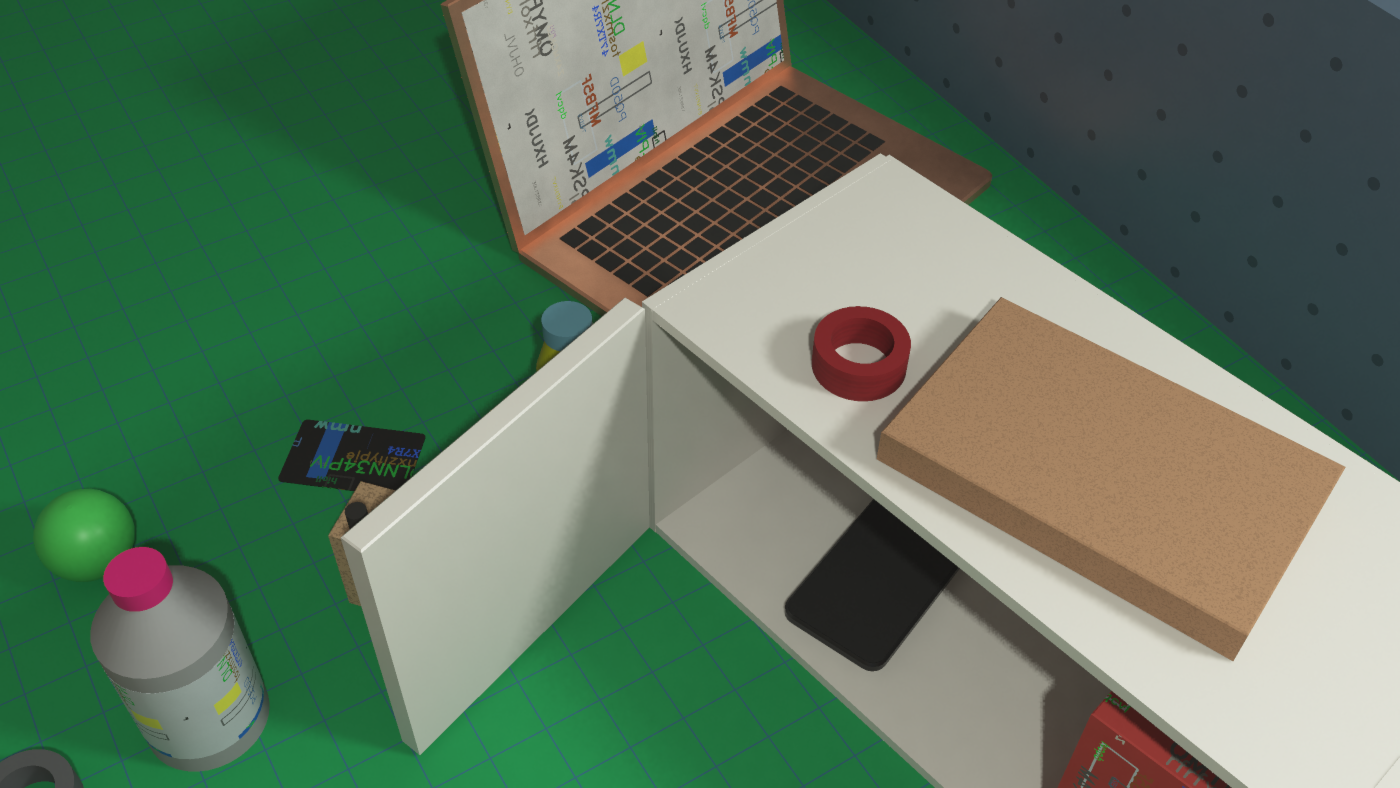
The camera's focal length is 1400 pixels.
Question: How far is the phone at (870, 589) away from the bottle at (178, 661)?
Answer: Best guess: 39.5 centimetres.

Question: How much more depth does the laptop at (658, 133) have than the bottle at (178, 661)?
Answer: 41.0 centimetres behind.

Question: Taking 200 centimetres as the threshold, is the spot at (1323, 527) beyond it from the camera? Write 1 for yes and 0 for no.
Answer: 0

